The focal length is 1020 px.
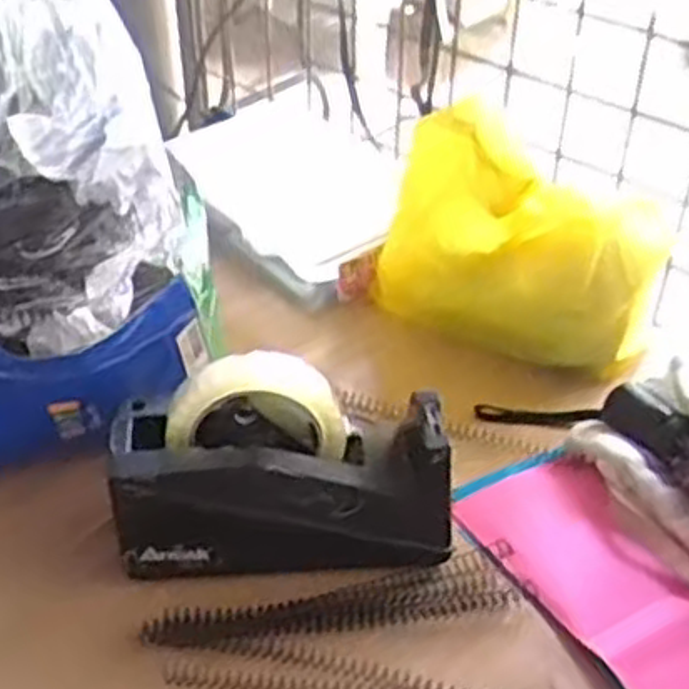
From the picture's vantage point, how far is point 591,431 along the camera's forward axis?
73.9 centimetres

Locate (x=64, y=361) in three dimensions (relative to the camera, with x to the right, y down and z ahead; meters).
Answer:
(-0.178, 0.011, 0.643)

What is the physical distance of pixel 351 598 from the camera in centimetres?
62.8

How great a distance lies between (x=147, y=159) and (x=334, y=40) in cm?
44.1

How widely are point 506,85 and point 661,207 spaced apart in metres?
0.167

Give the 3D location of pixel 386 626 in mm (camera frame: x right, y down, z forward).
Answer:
(26, 172, 613)

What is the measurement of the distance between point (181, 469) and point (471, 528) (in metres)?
0.212

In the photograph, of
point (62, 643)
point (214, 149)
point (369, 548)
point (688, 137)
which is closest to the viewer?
point (62, 643)

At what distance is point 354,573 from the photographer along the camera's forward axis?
648 millimetres

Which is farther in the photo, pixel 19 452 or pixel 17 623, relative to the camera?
pixel 19 452

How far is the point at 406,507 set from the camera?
64.3cm

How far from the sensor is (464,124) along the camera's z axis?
0.715 meters

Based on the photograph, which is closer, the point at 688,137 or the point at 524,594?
the point at 524,594

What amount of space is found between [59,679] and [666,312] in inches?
22.29

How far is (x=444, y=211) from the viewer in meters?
0.749

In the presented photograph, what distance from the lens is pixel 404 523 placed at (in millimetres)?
645

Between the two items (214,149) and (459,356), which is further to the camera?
(214,149)

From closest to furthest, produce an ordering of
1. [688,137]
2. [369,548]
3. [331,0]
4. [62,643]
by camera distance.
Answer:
[62,643] → [369,548] → [688,137] → [331,0]

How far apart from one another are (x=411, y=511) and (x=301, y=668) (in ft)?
0.407

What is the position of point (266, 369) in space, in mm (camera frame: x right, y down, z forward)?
(-47, 15, 603)

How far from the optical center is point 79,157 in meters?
0.538

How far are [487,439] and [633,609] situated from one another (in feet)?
0.528

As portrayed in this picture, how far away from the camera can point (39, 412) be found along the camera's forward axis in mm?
679
